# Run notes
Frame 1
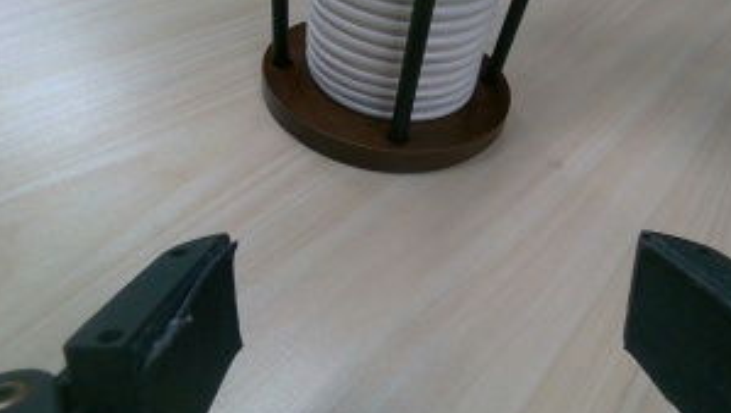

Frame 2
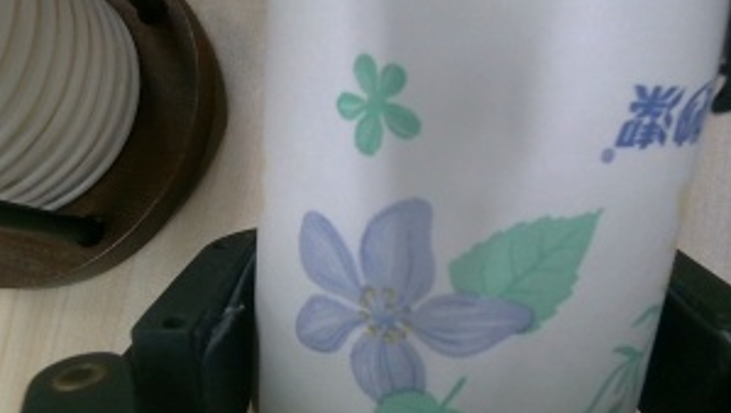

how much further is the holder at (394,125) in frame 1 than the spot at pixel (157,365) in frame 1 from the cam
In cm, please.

12.9 cm

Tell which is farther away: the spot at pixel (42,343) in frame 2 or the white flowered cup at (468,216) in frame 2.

the spot at pixel (42,343) in frame 2

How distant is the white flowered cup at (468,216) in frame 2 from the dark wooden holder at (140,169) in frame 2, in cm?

12.2 cm

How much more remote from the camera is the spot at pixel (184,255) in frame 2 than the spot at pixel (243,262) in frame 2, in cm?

7.3 cm

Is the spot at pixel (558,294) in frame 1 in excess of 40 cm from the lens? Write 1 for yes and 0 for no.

0

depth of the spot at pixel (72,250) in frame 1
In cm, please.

16.0 cm

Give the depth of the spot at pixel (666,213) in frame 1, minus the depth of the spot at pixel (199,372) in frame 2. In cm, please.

15.0 cm

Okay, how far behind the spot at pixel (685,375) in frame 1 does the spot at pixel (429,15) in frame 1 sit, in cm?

9.1 cm

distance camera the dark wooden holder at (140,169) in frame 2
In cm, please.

14.7 cm

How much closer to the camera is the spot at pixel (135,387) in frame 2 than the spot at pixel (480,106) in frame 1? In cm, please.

16.4 cm

